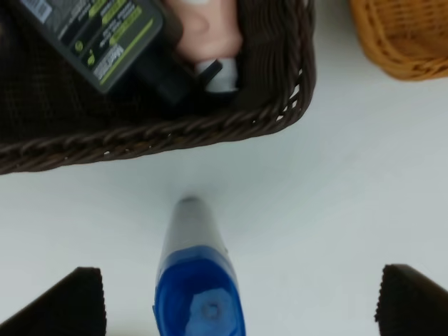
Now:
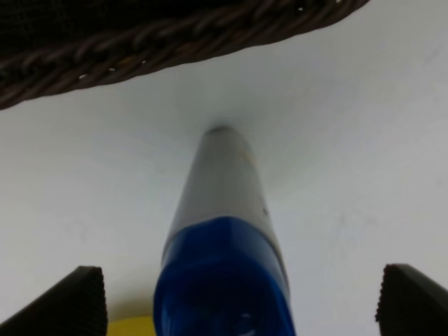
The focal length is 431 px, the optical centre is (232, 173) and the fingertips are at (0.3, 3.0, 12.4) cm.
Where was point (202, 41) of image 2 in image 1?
[190, 136]
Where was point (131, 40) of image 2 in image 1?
[143, 132]
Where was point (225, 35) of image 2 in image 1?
[205, 134]
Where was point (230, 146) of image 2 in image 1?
[197, 210]
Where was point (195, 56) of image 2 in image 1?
[185, 145]
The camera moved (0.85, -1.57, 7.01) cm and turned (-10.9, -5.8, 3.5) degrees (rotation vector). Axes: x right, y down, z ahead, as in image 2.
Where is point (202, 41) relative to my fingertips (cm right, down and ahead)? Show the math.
In image 1: (190, 136)
Lens distortion: small
Without the rotation = (190, 136) rotated by (10.9, 5.8, -3.5) degrees = (228, 53)
Shift in x = 228 - 202 = 26 px
Pixels from centre = 228 - 232 = -4 px
Depth = (focal length * move right - pixels from centre * move ahead) / shift = (431 * 0.85 - (-4) * 7.01) / 26 = (366.35 - (-28.04)) / 26 = 394.39 / 26 = 15.2 cm
Right of the camera = (x - centre x) * depth / focal length = (202 - 232) * 15.2 / 431 = -1.1 cm
Down from the camera = (y - centre y) * depth / focal length = (41 - 173) * 15.2 / 431 = -4.7 cm
From the fingertips = (right, down, depth) - fingertips = (-1.1, -4.7, 15.2) - (0.3, 3.0, 12.4) = (-1.4, -7.7, 2.8) cm
Would closing now pinch that exact spot? no
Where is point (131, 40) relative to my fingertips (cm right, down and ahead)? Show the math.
In image 1: (143, 132)
Lens distortion: small
Without the rotation = (143, 132) rotated by (10.9, 5.8, -3.5) degrees = (181, 52)
Shift in x = 181 - 131 = 50 px
Pixels from centre = 181 - 232 = -51 px
Depth = (focal length * move right - pixels from centre * move ahead) / shift = (431 * 0.85 - (-51) * 7.01) / 50 = (366.35 - (-357.51)) / 50 = 723.86 / 50 = 14.5 cm
Right of the camera = (x - centre x) * depth / focal length = (131 - 232) * 14.5 / 431 = -3.4 cm
Down from the camera = (y - centre y) * depth / focal length = (40 - 173) * 14.5 / 431 = -4.5 cm
From the fingertips = (right, down, depth) - fingertips = (-3.4, -4.5, 14.5) - (0.3, 3.0, 12.4) = (-3.7, -7.5, 2.1) cm
Would closing now pinch that exact spot? no
